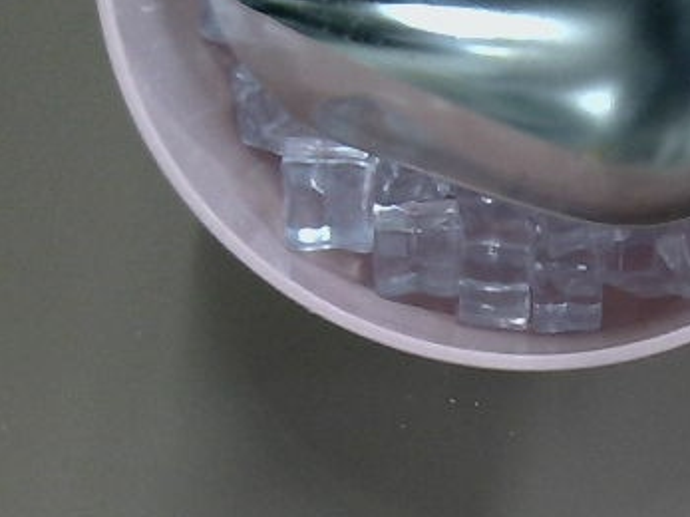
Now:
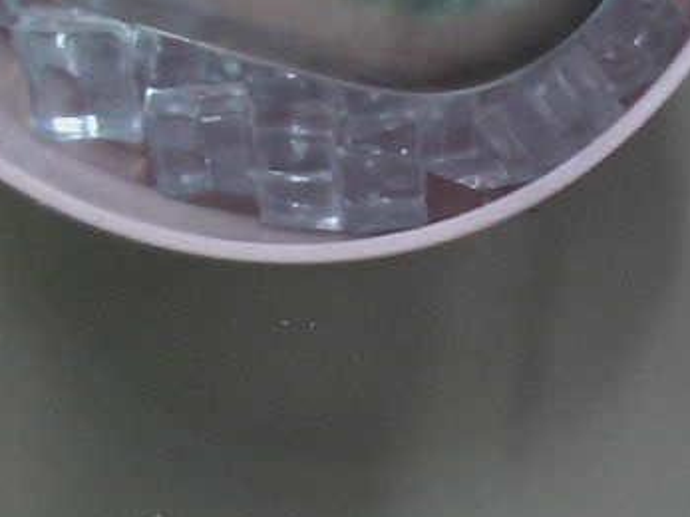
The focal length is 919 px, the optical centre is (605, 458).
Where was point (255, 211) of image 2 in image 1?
[451, 310]
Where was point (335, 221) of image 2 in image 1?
[520, 322]
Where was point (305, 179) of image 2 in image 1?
[505, 289]
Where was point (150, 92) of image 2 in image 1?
[377, 208]
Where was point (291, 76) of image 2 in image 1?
[494, 201]
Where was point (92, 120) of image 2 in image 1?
[326, 229]
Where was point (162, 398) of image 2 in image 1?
[338, 462]
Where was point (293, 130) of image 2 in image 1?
[491, 243]
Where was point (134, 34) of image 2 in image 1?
[374, 164]
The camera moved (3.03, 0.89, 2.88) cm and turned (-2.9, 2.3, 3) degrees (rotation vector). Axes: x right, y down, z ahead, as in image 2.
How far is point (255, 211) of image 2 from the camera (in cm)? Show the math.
In image 1: (451, 310)
Lens distortion: small
Corrected for the turn = (451, 310) rotated by (2.9, -2.3, -3) degrees = (402, 270)
Shift in x = 402 - 255 = 147 px
Pixels from centre = 402 - 605 = -203 px
Depth = (focal length · move right - pixels from centre · move ahead) / shift = (919 · 3.03 - (-203) · 2.88) / 147 = (2784.57 - (-584.64)) / 147 = 3369.21 / 147 = 22.9 cm
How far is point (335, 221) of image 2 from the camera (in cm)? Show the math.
In image 1: (520, 322)
Lens distortion: small
Corrected for the turn = (520, 322) rotated by (2.9, -2.3, -3) degrees = (473, 279)
Shift in x = 473 - 335 = 138 px
Pixels from centre = 473 - 605 = -132 px
Depth = (focal length · move right - pixels from centre · move ahead) / shift = (919 · 3.03 - (-132) · 2.88) / 138 = (2784.57 - (-380.16)) / 138 = 3164.73 / 138 = 22.9 cm
